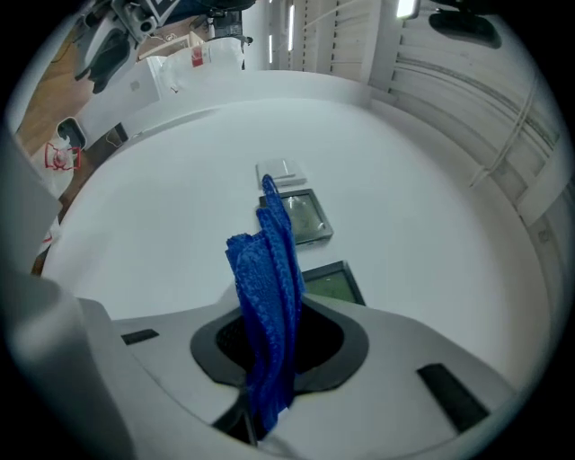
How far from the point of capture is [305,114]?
58.1 centimetres

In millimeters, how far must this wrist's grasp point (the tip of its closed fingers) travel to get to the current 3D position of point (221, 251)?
97

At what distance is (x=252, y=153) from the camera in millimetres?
309

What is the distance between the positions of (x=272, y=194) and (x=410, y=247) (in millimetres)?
222

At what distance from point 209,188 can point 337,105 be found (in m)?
1.42

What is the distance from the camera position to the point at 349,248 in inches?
6.61

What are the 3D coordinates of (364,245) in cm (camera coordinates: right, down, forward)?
(10.6, 2.5, 17.0)

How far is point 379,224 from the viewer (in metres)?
0.19

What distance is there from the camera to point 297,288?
0.08 metres

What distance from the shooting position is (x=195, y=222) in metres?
0.18

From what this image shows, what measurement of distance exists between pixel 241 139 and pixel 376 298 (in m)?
0.49

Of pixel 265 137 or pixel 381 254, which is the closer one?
pixel 381 254

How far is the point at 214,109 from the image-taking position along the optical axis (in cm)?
79.6

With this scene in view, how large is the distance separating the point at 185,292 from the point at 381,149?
62.1 centimetres

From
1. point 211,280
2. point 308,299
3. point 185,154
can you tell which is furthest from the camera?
point 185,154

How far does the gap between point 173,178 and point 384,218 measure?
446 mm

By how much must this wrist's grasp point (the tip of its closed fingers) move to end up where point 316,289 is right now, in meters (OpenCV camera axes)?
(0.037, 0.011, 0.024)

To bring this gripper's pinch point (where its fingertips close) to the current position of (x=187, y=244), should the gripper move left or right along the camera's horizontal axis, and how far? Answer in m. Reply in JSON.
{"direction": "left", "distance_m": 0.132}

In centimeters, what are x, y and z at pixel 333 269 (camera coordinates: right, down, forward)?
(5.2, 4.8, 14.4)

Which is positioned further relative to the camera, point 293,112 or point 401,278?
point 293,112

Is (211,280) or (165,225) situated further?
(165,225)

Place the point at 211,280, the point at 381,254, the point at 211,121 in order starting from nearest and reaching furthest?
1. the point at 211,280
2. the point at 381,254
3. the point at 211,121

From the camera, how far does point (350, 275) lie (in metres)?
0.14

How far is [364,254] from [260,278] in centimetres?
14.9

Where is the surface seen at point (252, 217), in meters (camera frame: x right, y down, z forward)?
(-0.050, -0.014, 0.193)

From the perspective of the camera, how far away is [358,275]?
14.7cm

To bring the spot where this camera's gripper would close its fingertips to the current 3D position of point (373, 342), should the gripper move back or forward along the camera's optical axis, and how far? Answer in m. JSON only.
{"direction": "back", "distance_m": 0.067}
